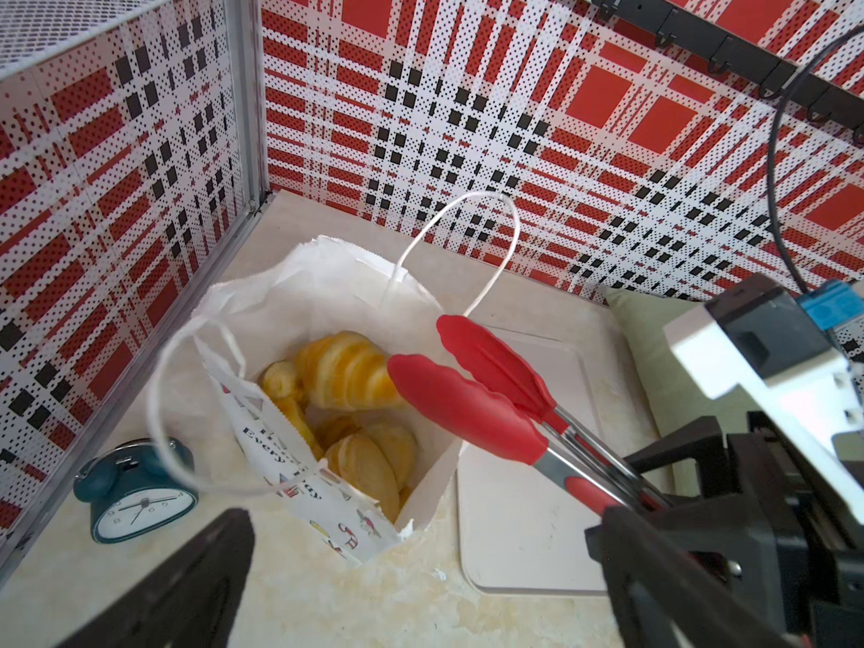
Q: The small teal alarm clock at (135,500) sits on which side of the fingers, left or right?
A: Left for the small teal alarm clock at (135,500).
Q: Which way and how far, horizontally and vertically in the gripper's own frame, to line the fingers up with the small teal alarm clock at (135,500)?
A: It's 10.6 inches to the left and 8.1 inches down in the gripper's frame.
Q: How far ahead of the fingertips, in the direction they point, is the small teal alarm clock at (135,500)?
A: 6.7 inches from the fingertips.
